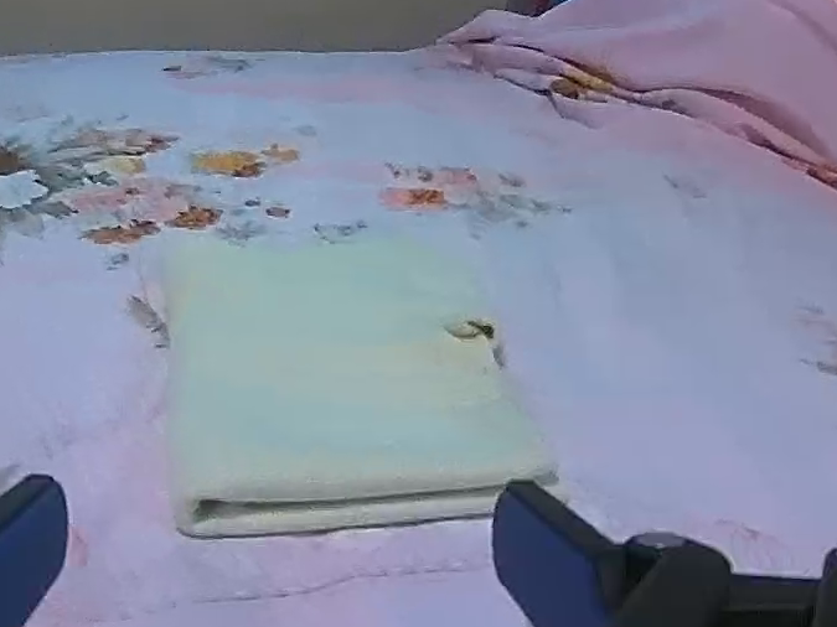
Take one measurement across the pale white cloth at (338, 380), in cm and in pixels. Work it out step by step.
True size ≈ 17.4 cm
Endpoints: (168, 389), (503, 372)
Size in pixels = √((503 − 168)² + (389 − 372)²) = 335 px
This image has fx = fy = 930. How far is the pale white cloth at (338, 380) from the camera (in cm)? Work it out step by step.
Depth = focal length × true size / size in pixels = 930 × 17.4 / 335 = 48.3 cm
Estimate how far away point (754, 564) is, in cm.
36.0
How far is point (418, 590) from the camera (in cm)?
35.6
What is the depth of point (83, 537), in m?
0.38
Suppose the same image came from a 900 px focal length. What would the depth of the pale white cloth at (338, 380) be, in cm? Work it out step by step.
Depth = focal length × true size / size in pixels = 900 × 17.4 / 335 = 46.7 cm
